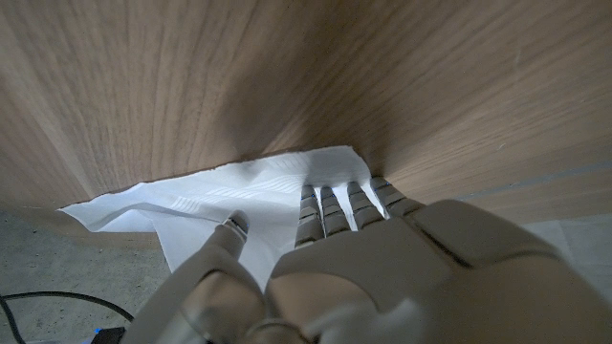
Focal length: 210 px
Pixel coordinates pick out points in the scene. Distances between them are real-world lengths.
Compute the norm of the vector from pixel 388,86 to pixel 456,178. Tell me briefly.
Around 14.9 cm.
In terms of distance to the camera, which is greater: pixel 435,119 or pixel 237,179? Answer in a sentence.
Pixel 237,179 is further.
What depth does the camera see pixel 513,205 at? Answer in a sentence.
The depth is 28.8 cm.
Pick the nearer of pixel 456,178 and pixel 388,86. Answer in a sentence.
The nearer one is pixel 388,86.
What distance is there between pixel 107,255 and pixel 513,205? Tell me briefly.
About 106.1 cm, straight-line.
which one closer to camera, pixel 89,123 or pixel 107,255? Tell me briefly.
Going with pixel 89,123.
